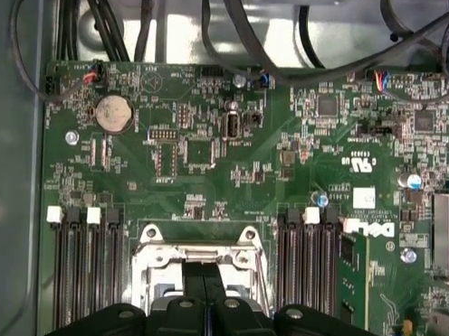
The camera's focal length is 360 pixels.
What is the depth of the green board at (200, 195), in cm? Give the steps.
Physical span ~ 22.5 cm
Opposite edges: (43, 185), (431, 211)
Apparent span = sqrt((431 - 43)**2 + (211 - 185)**2) = 389 px
Distance from the camera = focal length * physical span / apparent span = 360 * 22.5 / 389 = 20.8 cm
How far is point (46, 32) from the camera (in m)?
0.20
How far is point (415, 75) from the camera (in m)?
0.21
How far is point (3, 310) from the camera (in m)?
0.17
